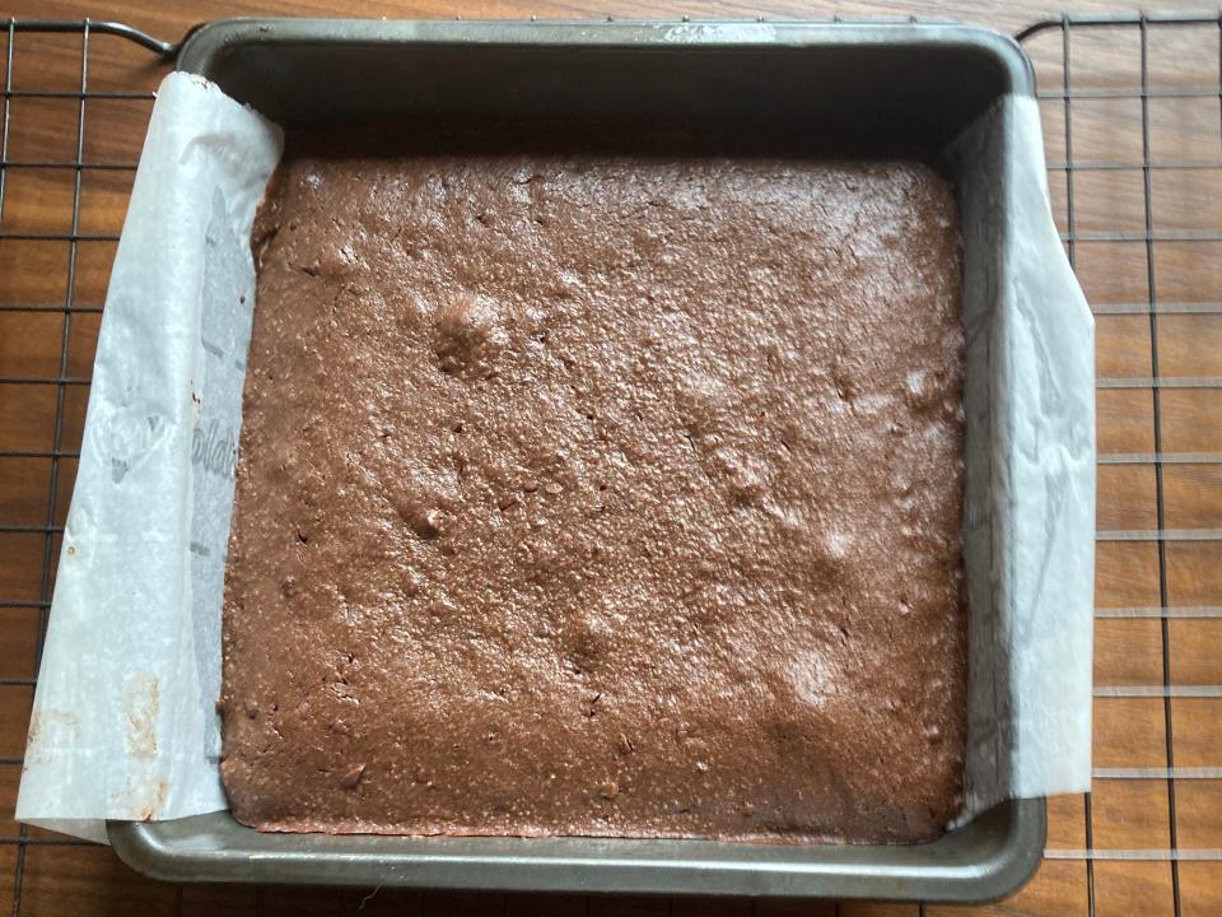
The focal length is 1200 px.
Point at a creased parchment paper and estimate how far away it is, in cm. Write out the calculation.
Location: (192, 426)
Opposite edges: (70, 510), (1094, 456)
Apparent span = sqrt((1094 - 70)^2 + (510 - 456)^2) = 1025 px
Physical span ≈ 25.0 cm
Depth = focal length * physical span / apparent span = 1200 * 25.0 / 1025 = 29.3 cm
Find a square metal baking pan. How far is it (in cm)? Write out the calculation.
Location: (619, 89)
Opposite edges: (600, 885), (632, 26)
Apparent span = sqrt((632 - 600)^2 + (885 - 26)^2) = 860 px
Physical span ≈ 21.7 cm
Depth = focal length * physical span / apparent span = 1200 * 21.7 / 860 = 30.3 cm
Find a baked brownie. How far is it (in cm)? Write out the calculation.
Location: (598, 501)
Opposite edges: (237, 526), (960, 470)
Apparent span = sqrt((960 - 237)^2 + (526 - 470)^2) = 725 px
Physical span ≈ 18.9 cm
Depth = focal length * physical span / apparent span = 1200 * 18.9 / 725 = 31.3 cm
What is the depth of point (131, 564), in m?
0.286
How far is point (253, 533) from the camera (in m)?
0.315
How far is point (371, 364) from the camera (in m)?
0.319
